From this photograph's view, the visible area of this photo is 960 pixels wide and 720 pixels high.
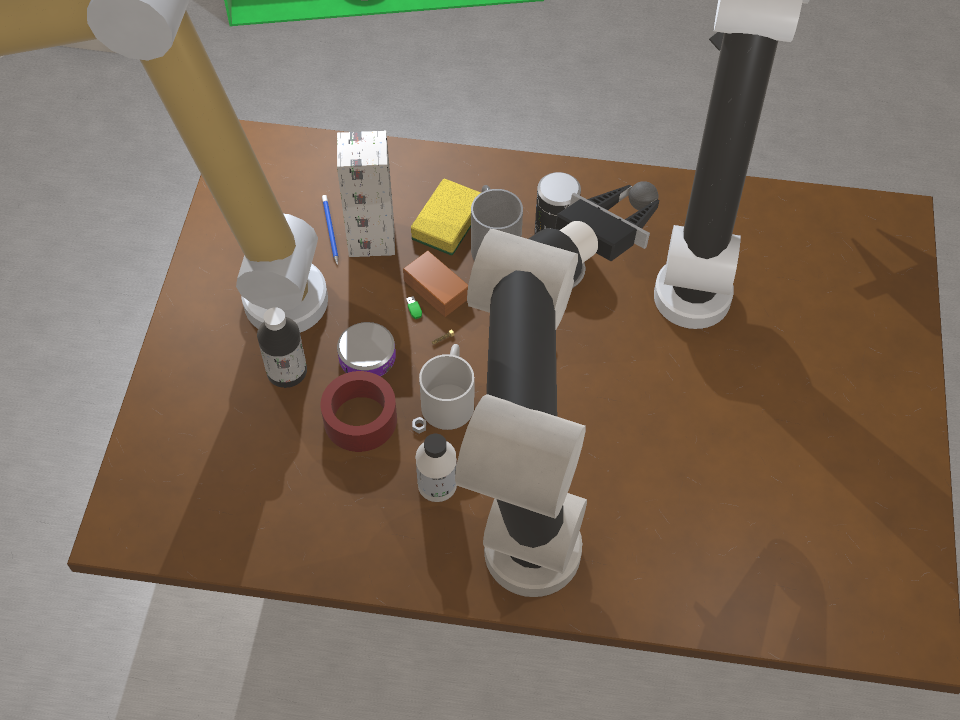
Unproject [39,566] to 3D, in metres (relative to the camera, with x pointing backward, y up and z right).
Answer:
(-2.384, -0.388, -0.829)

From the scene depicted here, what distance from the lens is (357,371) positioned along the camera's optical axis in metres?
1.826

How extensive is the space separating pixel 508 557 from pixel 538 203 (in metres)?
0.561

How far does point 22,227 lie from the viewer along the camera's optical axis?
2821mm

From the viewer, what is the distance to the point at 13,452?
251.5cm

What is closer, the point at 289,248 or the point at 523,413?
the point at 523,413

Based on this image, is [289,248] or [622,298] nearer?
[289,248]

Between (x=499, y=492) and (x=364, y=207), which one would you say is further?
(x=364, y=207)

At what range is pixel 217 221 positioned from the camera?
2035mm

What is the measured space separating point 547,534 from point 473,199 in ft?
2.206

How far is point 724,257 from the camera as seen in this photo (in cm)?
182.8

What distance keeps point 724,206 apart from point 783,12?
30.4 cm

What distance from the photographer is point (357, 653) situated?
229.6 cm

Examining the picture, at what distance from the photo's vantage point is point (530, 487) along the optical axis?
127.0cm

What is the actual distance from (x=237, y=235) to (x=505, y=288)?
475 mm

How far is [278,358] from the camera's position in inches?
70.83

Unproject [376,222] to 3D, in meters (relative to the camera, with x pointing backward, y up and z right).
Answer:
(-1.928, 0.209, -0.157)
